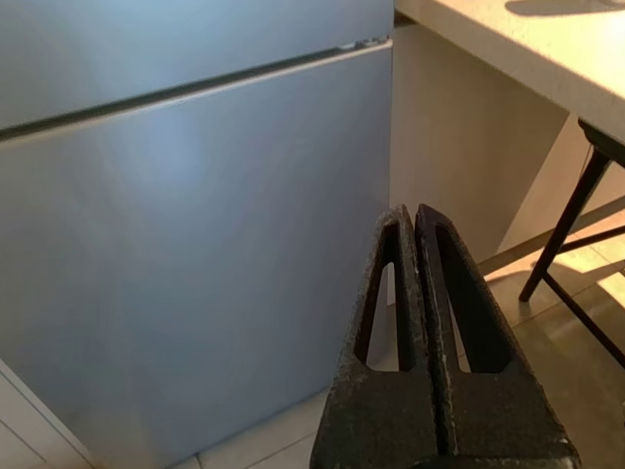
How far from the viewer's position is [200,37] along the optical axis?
1.899 feet

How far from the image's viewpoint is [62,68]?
544 millimetres

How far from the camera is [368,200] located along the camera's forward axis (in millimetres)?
855

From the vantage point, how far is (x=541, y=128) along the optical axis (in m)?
1.070

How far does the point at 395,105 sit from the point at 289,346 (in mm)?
507

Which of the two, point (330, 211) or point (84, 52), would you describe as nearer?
point (84, 52)

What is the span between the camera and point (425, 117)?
0.891 metres

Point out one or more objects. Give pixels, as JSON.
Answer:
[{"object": "tiled floor", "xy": [571, 419]}]

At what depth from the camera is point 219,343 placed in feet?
2.994

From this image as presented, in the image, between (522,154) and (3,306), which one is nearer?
(3,306)

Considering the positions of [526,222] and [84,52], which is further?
[526,222]

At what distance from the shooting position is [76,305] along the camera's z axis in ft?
2.393

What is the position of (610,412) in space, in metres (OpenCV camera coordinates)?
(0.678, 0.406, 1.072)

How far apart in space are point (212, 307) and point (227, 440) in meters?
0.435

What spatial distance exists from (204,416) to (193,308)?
0.320 meters

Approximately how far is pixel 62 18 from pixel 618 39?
22.74 inches

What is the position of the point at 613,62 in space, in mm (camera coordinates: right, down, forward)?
(309, -177, 484)

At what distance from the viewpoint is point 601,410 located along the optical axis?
3.537 feet
